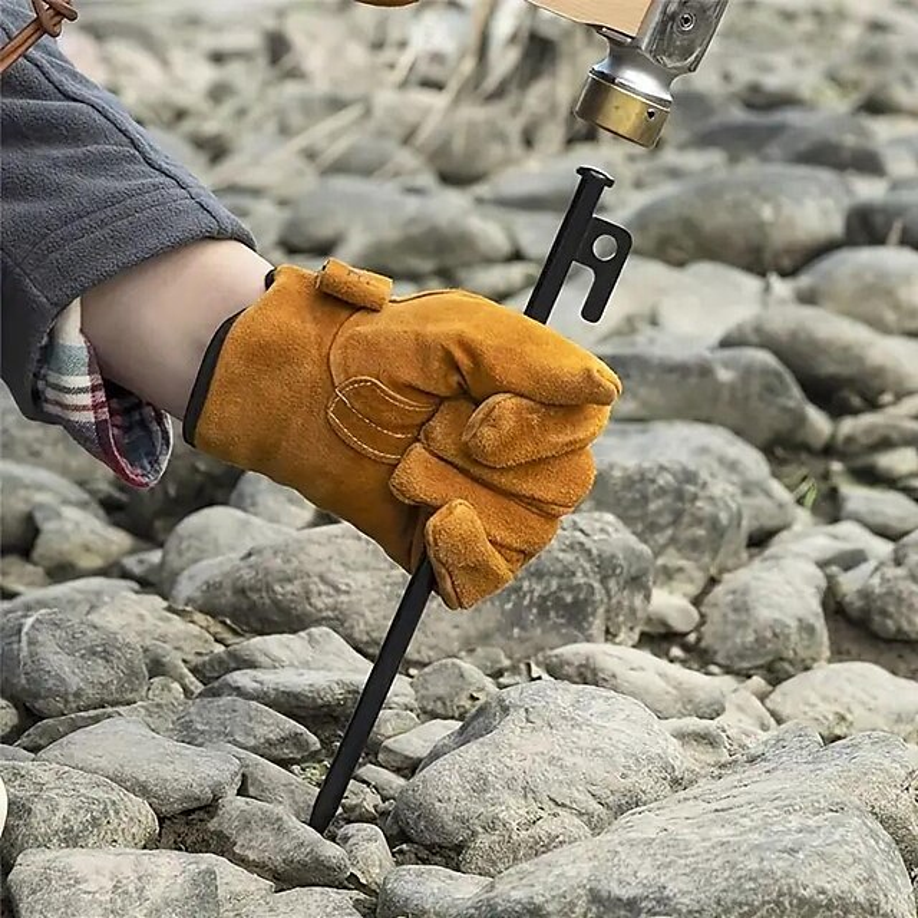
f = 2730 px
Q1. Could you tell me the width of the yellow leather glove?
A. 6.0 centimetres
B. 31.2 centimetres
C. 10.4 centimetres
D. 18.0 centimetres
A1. C

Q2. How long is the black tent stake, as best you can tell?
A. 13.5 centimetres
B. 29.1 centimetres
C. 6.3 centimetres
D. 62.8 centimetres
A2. B

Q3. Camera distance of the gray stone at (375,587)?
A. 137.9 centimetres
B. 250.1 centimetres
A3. A

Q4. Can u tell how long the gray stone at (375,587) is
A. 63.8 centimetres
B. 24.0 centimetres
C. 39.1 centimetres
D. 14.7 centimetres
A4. B

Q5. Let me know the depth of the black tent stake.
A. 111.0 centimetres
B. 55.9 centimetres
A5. A

